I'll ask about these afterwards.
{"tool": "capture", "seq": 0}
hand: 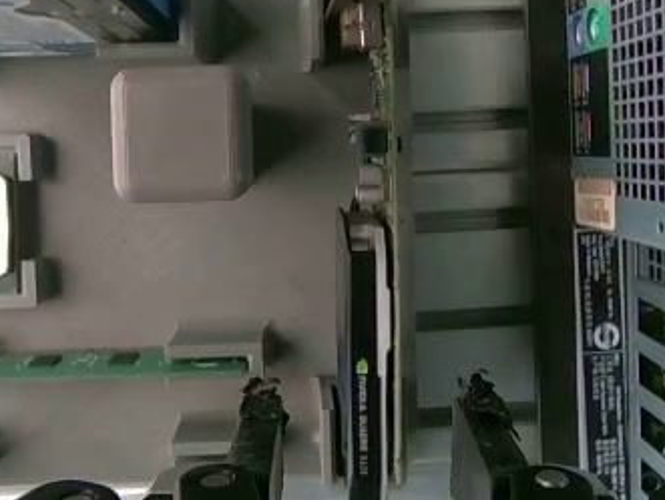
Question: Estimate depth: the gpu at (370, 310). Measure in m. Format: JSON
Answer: {"answer_m": 0.237}

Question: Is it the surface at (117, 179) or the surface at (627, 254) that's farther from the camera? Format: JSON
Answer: {"answer": "surface at (627, 254)"}

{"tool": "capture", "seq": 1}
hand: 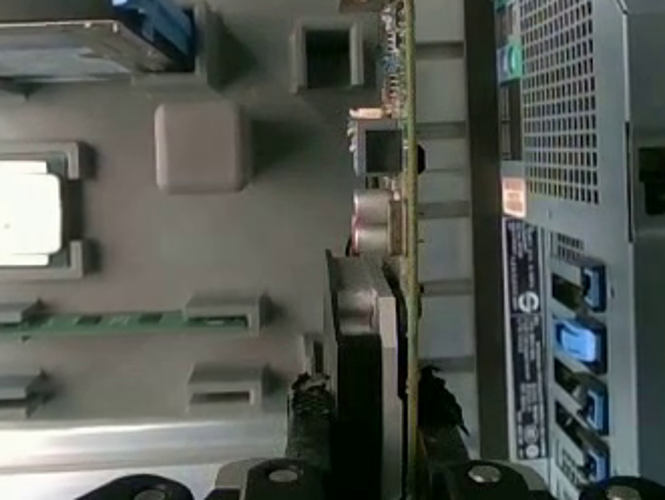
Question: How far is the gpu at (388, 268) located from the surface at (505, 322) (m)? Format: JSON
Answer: {"answer_m": 0.249}

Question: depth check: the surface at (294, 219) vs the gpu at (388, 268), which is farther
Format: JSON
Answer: {"answer": "surface at (294, 219)"}

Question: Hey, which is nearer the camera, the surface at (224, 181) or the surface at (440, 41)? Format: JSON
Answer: {"answer": "surface at (224, 181)"}

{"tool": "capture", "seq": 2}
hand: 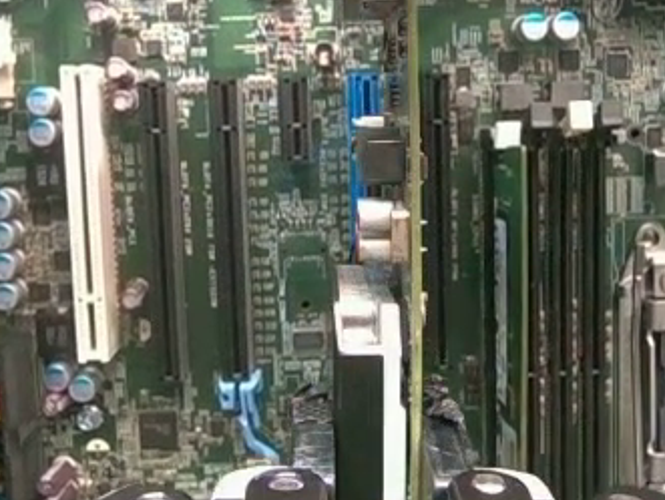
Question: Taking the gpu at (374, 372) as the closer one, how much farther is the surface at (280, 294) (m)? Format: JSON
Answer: {"answer_m": 0.119}

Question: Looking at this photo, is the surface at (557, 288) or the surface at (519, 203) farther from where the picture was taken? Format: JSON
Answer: {"answer": "surface at (557, 288)"}

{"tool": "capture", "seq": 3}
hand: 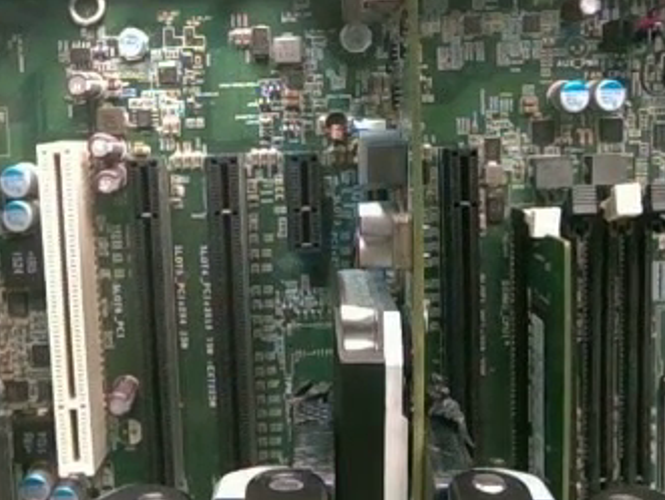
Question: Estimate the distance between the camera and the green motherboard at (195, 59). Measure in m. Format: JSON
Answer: {"answer_m": 0.205}

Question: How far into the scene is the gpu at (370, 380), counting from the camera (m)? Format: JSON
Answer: {"answer_m": 0.129}

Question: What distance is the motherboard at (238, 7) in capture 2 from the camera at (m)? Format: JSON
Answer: {"answer_m": 0.230}

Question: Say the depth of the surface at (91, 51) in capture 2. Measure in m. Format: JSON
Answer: {"answer_m": 0.231}

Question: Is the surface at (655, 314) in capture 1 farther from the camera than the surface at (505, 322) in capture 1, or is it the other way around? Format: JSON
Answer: {"answer": "surface at (505, 322) in capture 1"}

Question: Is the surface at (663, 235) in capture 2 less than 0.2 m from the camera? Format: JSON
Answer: {"answer": false}

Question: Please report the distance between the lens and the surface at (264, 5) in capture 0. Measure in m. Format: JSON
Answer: {"answer_m": 0.300}

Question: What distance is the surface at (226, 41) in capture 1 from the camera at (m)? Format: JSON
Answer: {"answer_m": 0.382}

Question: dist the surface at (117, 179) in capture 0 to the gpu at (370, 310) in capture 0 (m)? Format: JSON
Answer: {"answer_m": 0.095}

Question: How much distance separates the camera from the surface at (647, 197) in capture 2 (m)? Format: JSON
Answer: {"answer_m": 0.243}

